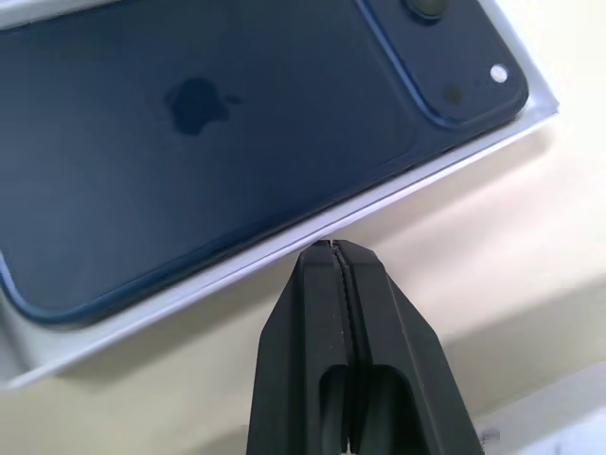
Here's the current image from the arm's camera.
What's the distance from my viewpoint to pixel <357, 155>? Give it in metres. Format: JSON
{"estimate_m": 0.104}
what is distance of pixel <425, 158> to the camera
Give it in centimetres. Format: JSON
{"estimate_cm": 10.8}
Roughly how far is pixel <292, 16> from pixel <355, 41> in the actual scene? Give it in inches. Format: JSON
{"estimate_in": 0.8}
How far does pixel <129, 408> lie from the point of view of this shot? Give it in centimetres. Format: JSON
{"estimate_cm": 10.1}
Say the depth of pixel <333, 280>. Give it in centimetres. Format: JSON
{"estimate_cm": 7.2}
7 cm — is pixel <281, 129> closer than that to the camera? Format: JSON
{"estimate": false}
